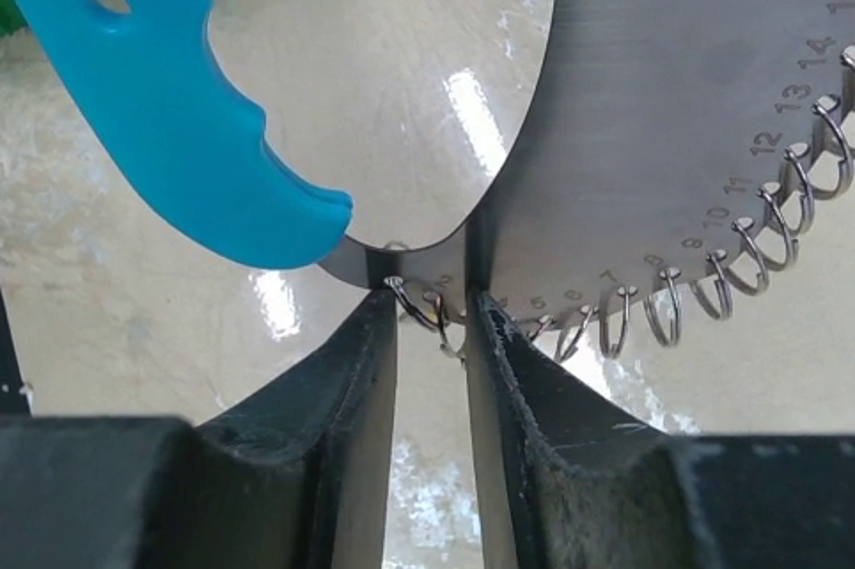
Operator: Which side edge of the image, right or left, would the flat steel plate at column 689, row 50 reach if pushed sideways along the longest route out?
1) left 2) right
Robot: 1
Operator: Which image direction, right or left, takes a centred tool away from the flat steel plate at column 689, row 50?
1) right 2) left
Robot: 2
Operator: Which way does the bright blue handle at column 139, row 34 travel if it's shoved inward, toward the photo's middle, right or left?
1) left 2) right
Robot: 2
